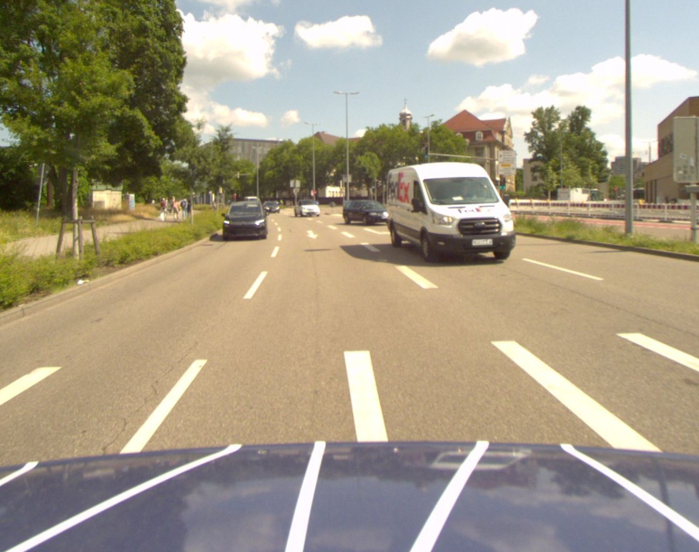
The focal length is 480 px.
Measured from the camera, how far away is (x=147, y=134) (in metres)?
26.7

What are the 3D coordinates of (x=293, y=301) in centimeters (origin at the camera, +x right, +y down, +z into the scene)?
(-97, 40, 809)

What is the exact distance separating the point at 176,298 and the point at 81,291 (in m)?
1.82

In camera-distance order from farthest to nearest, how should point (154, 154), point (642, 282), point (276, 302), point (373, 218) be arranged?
point (154, 154) → point (373, 218) → point (642, 282) → point (276, 302)

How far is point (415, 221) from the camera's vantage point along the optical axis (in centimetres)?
1222

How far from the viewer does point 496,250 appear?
437 inches

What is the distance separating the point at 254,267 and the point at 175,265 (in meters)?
2.53

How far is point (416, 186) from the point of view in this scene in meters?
12.2

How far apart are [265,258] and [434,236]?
5.26m

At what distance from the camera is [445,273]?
414 inches

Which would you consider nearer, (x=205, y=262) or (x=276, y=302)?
(x=276, y=302)

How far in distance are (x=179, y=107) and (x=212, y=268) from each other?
21.8 meters

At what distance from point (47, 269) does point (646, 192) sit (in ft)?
196

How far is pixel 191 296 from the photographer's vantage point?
862 cm

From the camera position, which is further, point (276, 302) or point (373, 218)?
point (373, 218)

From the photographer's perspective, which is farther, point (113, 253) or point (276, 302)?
point (113, 253)

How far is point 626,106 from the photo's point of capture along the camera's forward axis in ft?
45.8

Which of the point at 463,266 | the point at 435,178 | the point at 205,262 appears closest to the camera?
the point at 463,266

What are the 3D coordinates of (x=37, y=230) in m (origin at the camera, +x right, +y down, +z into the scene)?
(-13.11, -1.87, 19.29)

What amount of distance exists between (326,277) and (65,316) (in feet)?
16.2

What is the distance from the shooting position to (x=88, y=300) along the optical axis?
27.7 feet

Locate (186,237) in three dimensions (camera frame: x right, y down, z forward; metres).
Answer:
(-5.99, -1.42, 17.14)

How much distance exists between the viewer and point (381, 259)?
12938mm
